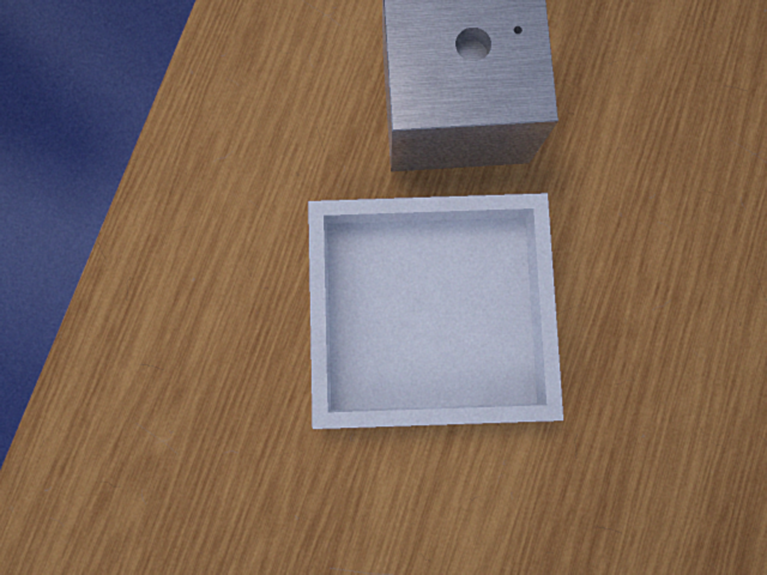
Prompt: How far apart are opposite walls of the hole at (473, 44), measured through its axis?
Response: About 1.6 cm.

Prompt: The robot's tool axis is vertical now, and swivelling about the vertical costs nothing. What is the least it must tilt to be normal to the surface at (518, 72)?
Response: About 0°.

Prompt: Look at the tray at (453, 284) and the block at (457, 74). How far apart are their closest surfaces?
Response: About 2.1 cm.

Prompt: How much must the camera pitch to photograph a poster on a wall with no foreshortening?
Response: About 82°.

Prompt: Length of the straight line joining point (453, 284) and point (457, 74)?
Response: About 10.4 cm.

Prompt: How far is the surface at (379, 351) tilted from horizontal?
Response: About 0°.

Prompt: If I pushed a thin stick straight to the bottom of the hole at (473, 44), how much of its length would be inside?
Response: About 1.1 cm.

